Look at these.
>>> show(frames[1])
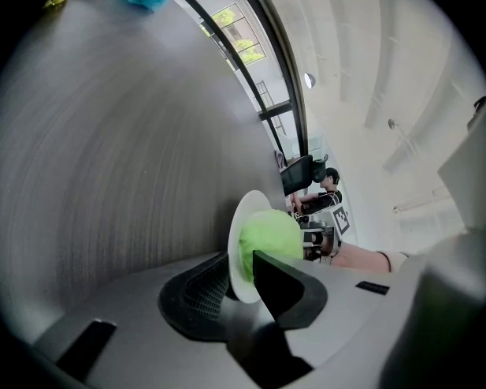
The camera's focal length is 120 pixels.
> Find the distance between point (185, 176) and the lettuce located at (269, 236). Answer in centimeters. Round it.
10 centimeters
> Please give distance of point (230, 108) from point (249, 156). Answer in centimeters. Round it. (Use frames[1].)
11 centimeters
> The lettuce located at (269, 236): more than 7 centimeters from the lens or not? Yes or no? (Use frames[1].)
Yes
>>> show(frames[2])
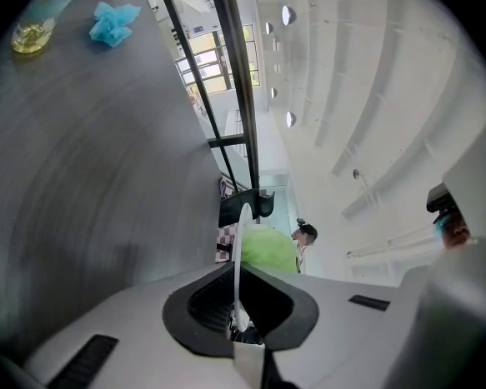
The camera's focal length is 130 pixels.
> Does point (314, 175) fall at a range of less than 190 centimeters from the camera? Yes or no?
No
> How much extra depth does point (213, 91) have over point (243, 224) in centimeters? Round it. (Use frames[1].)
4 centimeters
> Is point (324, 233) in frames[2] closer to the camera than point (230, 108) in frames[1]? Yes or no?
No
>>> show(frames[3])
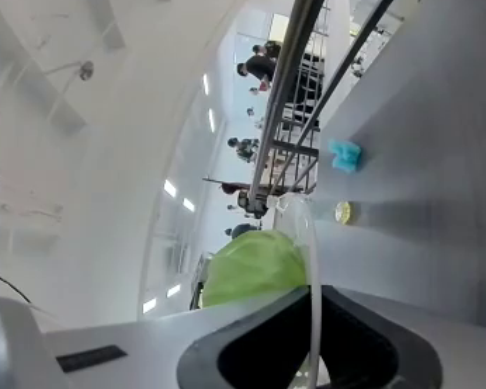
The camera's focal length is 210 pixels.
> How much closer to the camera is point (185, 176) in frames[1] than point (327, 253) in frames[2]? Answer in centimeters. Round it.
273 centimeters
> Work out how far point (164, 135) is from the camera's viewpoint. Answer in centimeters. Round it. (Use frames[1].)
8 centimeters
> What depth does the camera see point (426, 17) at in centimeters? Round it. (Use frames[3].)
24 centimeters
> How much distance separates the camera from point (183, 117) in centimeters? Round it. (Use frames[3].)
317 centimeters
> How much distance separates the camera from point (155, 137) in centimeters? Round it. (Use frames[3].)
300 centimeters
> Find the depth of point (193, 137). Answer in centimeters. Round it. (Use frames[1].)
11 centimeters
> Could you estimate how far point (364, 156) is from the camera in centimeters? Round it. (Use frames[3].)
46 centimeters
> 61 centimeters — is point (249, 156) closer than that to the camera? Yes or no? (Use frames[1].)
Yes
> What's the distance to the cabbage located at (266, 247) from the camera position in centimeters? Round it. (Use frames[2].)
12 centimeters
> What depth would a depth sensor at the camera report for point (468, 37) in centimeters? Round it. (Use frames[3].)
15 centimeters
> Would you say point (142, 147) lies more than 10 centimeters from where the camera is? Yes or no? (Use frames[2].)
Yes
